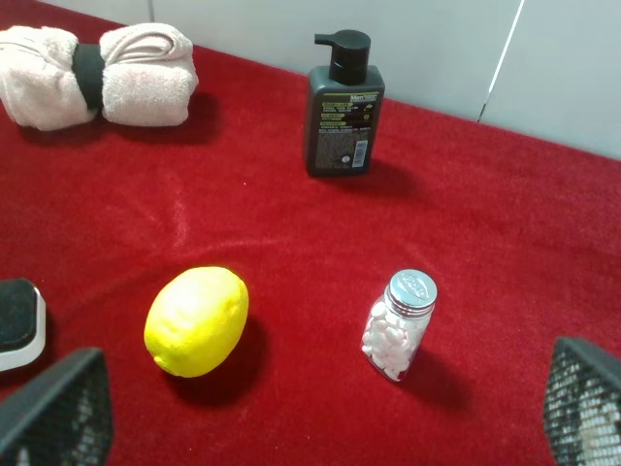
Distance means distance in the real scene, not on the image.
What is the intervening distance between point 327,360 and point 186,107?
0.298 m

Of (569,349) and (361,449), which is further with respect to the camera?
(361,449)

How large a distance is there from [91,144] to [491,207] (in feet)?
1.267

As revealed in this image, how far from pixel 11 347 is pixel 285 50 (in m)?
0.461

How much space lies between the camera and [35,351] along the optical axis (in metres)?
0.400

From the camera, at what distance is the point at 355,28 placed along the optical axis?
659 millimetres

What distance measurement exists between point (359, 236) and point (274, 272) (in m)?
0.088

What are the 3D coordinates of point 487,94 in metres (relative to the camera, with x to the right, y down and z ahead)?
(0.195, -0.155, 0.661)

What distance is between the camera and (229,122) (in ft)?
2.017

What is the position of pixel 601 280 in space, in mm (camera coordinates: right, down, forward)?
(249, 39, 515)

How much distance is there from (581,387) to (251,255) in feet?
1.325

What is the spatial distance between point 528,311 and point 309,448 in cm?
21.6

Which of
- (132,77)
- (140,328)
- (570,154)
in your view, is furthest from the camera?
(570,154)

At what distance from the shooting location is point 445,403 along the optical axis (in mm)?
417

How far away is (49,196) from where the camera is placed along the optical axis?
517 mm

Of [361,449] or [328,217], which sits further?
[328,217]

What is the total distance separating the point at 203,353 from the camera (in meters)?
0.379

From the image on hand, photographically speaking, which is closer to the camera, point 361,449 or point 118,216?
point 361,449

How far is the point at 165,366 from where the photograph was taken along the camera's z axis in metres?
0.382

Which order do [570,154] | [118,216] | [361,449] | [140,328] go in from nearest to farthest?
[361,449], [140,328], [118,216], [570,154]

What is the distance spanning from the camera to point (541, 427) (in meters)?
0.412

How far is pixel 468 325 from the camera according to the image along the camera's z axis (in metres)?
0.465

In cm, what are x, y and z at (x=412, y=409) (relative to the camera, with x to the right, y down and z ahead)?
(7.0, 12.1, 41.1)
